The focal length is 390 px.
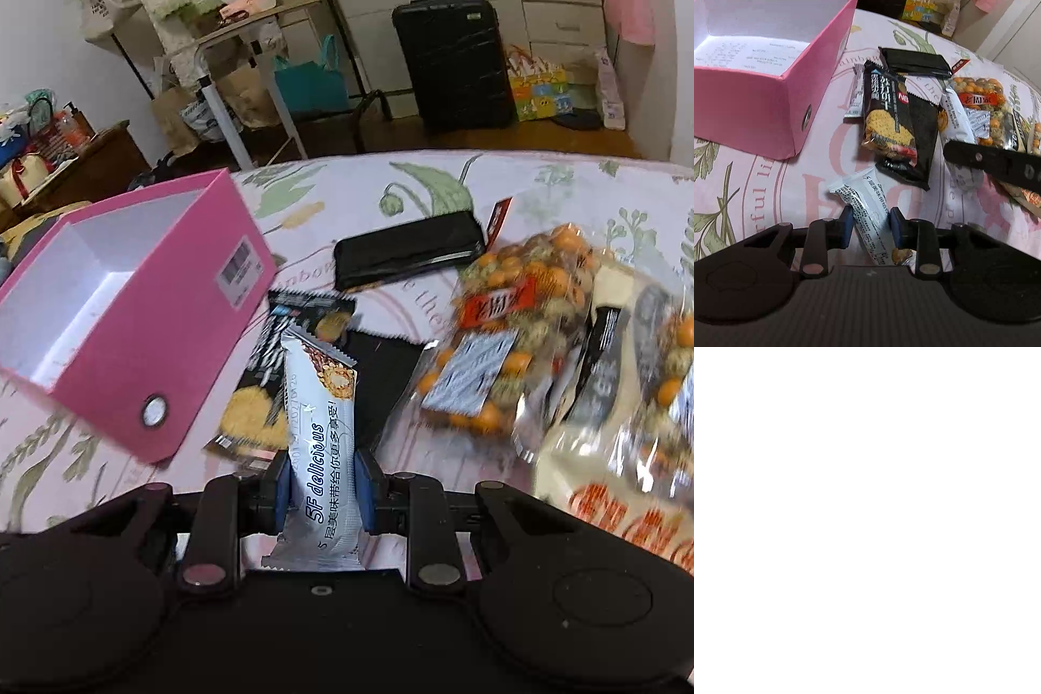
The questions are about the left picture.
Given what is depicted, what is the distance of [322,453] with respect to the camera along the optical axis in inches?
5.16

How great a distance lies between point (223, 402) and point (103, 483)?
0.405 ft

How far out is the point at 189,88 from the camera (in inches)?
43.13

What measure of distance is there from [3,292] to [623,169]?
2.191ft

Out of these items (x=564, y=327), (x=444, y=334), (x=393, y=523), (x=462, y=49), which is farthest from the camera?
(x=462, y=49)

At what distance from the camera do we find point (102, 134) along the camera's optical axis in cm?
99.7

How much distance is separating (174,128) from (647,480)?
1.896 m

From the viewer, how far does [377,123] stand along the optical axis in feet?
4.894

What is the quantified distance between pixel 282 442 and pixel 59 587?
0.526ft

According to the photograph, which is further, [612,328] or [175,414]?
[175,414]

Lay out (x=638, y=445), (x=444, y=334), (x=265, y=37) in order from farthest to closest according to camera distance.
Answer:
(x=265, y=37) > (x=444, y=334) > (x=638, y=445)

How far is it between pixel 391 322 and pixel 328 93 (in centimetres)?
135.5

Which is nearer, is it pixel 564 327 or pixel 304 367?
pixel 304 367

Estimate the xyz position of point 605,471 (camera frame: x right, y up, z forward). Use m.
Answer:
(0.106, -0.048, 0.131)

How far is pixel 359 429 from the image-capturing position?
0.212 meters

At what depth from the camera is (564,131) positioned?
115.7 centimetres

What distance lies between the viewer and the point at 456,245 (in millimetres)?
273

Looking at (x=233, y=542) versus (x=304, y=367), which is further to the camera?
(x=304, y=367)

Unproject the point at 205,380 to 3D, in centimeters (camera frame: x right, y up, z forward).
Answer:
(-10.1, -2.4, 27.4)

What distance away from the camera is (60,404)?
17.0cm

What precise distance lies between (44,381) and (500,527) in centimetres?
46.7

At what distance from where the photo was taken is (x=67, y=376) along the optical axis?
0.565 feet

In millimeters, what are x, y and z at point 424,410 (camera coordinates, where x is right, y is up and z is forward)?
(40, -31, 196)
